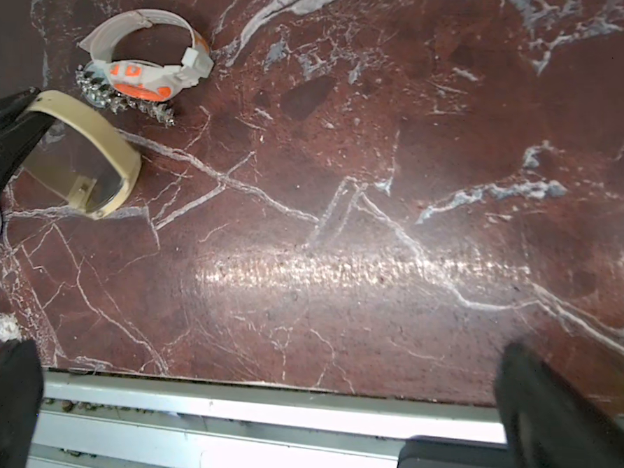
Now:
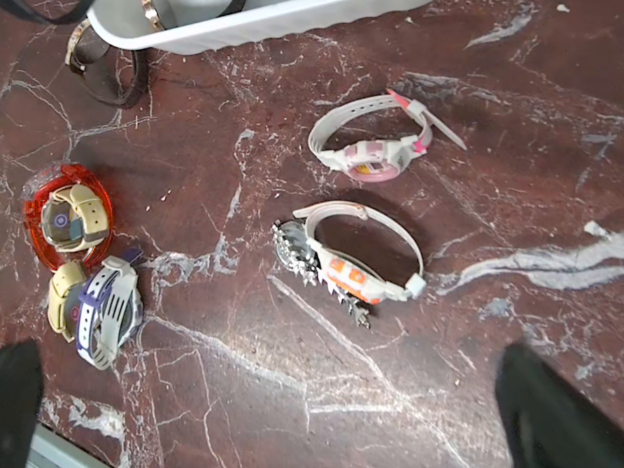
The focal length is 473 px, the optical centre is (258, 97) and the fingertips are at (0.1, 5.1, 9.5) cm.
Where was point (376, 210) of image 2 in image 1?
[151, 9]
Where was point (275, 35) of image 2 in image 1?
out of view
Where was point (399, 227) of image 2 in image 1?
[174, 16]
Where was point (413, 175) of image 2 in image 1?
out of view
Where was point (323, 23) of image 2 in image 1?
out of view
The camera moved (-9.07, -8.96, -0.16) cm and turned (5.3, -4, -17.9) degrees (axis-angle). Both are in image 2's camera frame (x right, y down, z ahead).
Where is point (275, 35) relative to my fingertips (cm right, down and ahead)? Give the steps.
Match in image 1: out of view, so can't triangulate
Depth ≈ 29.9 cm
Right of the camera ≈ 1.1 cm
Down from the camera ≈ -3.7 cm
Offset = (right, down, depth) − fingertips = (1.1, -3.7, 29.9) − (0.1, 5.1, 9.5) = (1.0, -8.8, 20.4) cm
Would closing now pinch that exact spot? no
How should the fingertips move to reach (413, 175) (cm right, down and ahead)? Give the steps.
Match in image 1: out of view, so can't triangulate
Depth ≈ 26.0 cm
Right of the camera ≈ 8.6 cm
Down from the camera ≈ 4.0 cm
Offset = (right, down, depth) − fingertips = (8.6, 4.0, 26.0) − (0.1, 5.1, 9.5) = (8.5, -1.1, 16.5) cm
Would closing now pinch that exact spot? no
